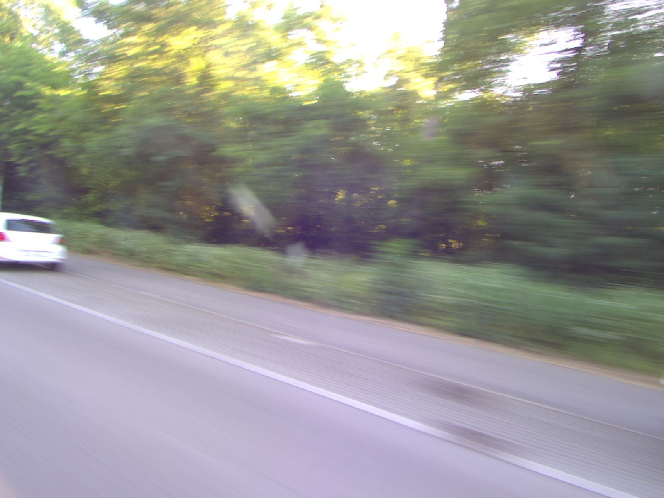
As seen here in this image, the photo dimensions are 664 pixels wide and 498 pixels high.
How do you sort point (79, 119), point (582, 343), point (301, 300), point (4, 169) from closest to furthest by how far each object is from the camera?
point (582, 343)
point (301, 300)
point (79, 119)
point (4, 169)

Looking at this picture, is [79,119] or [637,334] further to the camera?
[79,119]

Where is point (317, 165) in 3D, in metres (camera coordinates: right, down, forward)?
(-0.45, -2.49, 12.78)

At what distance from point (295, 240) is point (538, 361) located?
22.8 m

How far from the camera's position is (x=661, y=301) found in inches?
297

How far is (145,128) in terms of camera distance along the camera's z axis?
12.2 metres

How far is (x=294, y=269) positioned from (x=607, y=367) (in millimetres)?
8210

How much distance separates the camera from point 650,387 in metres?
6.35

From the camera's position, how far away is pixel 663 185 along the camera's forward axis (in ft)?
26.2

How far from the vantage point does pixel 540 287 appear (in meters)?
7.60

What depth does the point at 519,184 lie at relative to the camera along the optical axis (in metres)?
9.51

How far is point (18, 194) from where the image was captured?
22958mm

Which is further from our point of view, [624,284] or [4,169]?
[4,169]

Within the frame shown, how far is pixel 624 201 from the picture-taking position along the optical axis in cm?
765

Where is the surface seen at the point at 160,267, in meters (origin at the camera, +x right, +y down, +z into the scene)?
(-5.90, 0.60, 14.28)

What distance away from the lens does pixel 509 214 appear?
30.3 ft

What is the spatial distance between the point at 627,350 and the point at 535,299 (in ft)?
5.67

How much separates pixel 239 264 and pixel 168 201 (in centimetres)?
405

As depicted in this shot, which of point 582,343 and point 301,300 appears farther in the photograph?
point 301,300

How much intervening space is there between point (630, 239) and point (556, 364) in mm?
3199

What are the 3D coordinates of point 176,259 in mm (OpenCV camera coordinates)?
(-5205, 347, 13870)

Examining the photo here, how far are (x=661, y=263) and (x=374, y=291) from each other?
19.8 ft

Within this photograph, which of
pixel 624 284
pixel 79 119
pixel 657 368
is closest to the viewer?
pixel 657 368
